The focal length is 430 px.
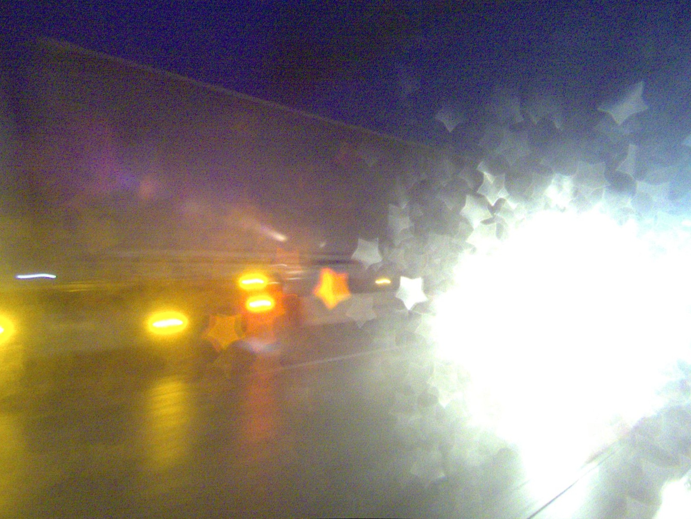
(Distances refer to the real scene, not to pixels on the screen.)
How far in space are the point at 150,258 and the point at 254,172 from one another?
6.60ft

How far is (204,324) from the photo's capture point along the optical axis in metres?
6.32

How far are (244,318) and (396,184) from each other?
422 centimetres

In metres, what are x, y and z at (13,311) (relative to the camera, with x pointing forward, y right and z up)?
(5.13, -3.84, -0.57)

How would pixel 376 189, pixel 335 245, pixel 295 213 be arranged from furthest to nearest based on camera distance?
pixel 376 189 → pixel 335 245 → pixel 295 213

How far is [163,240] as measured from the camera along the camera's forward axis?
601 centimetres

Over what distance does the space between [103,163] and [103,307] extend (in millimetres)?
1789

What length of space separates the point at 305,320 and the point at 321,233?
4.95ft

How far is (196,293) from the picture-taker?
6.37 metres

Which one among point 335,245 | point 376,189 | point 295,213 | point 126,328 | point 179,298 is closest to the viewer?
point 126,328

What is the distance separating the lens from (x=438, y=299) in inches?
385

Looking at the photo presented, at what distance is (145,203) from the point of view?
592cm

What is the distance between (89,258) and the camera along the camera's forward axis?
5561 mm

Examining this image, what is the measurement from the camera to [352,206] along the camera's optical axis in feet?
26.7

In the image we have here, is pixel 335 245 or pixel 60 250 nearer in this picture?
pixel 60 250

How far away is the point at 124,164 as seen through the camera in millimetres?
5743

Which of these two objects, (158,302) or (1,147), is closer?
(1,147)

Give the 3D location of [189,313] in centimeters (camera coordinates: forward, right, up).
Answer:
(628, -224, -74)

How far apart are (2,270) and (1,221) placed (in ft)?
1.75

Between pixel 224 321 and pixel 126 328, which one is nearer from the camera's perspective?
pixel 126 328

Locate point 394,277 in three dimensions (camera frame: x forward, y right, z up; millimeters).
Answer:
(8972, 1027, -349)

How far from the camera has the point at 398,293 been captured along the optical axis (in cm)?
897

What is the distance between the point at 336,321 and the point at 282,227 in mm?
1998
